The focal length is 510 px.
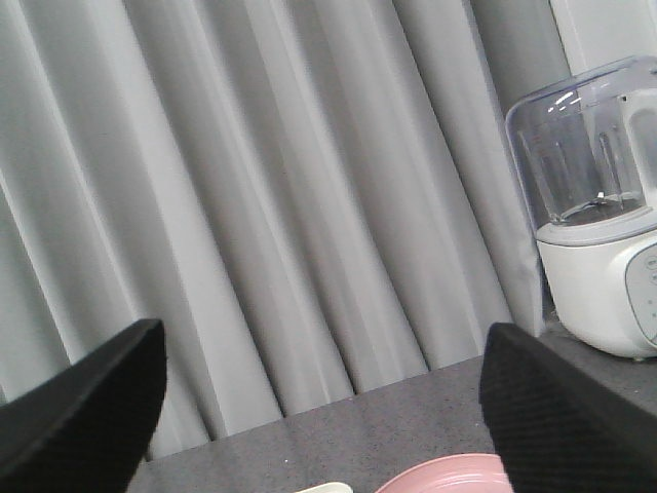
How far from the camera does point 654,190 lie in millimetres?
656

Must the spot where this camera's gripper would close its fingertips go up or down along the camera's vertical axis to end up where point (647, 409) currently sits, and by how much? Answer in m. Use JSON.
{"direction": "down", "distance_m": 0.164}

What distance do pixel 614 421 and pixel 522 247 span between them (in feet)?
2.597

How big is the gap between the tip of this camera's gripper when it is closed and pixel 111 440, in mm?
49

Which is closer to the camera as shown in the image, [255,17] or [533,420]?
[533,420]

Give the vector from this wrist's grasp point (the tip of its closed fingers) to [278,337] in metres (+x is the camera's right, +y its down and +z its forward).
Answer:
(-0.084, 0.151, 0.743)

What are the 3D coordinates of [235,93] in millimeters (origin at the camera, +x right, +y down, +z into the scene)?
(-145, -215, 801)

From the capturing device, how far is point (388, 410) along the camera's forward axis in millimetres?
763

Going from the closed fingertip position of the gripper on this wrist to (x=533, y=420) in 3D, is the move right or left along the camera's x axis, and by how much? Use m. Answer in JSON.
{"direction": "right", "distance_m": 0.039}

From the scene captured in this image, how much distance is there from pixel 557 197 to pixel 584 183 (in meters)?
0.041

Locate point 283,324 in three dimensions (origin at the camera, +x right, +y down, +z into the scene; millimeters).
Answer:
(-75, 158, 859)

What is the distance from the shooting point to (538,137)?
0.752 m

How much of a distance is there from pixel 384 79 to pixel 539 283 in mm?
407

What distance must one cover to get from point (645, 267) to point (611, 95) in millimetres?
220

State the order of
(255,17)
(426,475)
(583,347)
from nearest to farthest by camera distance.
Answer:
(426,475), (583,347), (255,17)

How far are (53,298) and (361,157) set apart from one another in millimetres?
557

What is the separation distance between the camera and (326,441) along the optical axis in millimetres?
736

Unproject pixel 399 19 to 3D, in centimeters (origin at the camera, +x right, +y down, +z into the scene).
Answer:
(11.5, -34.1, 82.1)

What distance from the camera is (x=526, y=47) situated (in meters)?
0.830

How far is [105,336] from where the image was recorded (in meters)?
0.878

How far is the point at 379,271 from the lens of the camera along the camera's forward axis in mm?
821

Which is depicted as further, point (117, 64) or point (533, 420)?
point (117, 64)

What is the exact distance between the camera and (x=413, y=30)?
818 mm

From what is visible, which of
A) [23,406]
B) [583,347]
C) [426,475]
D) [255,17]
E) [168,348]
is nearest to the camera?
[23,406]

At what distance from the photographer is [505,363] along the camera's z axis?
109 mm

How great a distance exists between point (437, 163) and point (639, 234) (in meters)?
0.296
